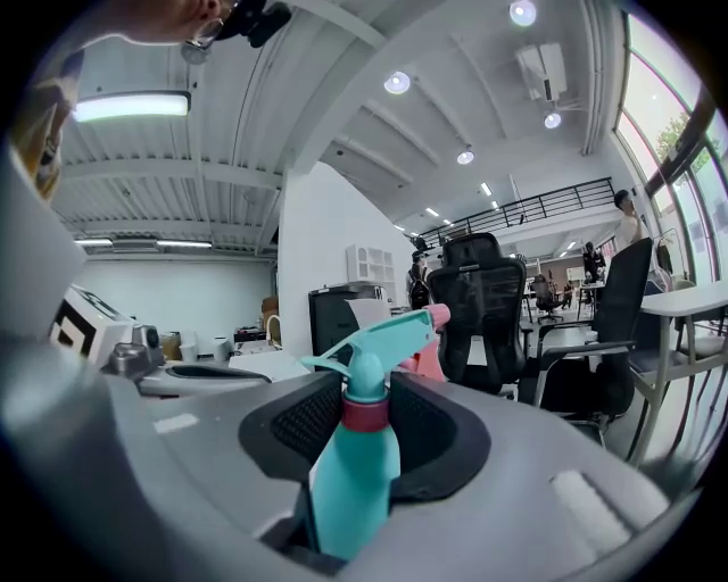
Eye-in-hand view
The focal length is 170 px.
Checking point (363, 445) against point (414, 268), the one with less depth is point (363, 445).
The camera's distance to point (222, 232) comes out to 2.71 meters.
Seen from the camera, point (255, 218) lies at a depth of 2.81 meters.
The depth of point (391, 238) is 3.87 meters.
The Euclidean distance from point (414, 268) to point (239, 334) measures 2.64 meters.
Point (239, 334) has a depth from the camera of 2.03 meters.
